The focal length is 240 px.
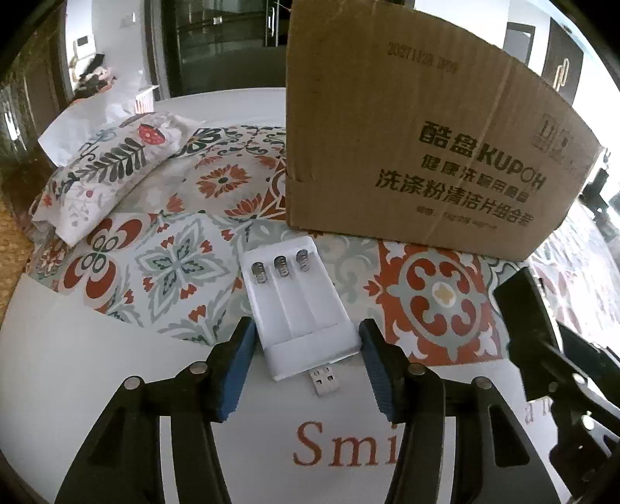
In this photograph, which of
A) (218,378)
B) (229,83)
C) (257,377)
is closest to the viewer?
(218,378)

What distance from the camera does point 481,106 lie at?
0.238ft

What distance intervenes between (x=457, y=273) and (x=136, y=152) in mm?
315

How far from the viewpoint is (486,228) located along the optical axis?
138 mm

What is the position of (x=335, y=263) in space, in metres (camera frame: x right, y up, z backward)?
(0.018, 0.000, -0.154)

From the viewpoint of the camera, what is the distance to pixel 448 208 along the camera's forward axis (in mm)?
131

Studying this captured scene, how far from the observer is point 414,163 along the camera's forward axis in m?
0.11

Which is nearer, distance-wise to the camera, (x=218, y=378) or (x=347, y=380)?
(x=218, y=378)

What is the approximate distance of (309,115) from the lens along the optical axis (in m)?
0.10

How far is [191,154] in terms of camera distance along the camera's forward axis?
23.9cm

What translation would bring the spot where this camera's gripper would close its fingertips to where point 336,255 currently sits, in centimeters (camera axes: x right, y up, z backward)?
(1.9, 4.0, -2.8)

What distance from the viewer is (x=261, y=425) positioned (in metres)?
0.10

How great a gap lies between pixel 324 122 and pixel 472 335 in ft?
0.51

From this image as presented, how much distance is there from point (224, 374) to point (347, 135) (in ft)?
0.38

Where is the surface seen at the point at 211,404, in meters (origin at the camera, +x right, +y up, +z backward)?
(-0.030, -0.044, -0.061)

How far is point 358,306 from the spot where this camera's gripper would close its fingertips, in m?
0.03

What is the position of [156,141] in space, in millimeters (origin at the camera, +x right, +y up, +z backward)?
(-164, 133, -196)

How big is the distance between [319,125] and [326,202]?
0.05 meters

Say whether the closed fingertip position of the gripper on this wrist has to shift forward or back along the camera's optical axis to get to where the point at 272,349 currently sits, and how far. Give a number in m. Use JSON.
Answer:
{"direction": "back", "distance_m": 0.021}

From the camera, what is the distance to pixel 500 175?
101 mm

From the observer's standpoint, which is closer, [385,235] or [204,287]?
[204,287]

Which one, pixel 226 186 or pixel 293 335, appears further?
pixel 226 186

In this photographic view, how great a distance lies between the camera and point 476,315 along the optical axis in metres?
0.13

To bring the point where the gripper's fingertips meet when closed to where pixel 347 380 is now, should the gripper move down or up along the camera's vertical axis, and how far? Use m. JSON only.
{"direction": "down", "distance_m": 0.025}

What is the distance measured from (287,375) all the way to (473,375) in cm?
11.4

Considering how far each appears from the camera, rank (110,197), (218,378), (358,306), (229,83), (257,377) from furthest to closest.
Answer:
(229,83) → (110,197) → (358,306) → (257,377) → (218,378)

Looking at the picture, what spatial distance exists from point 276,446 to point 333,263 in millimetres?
114
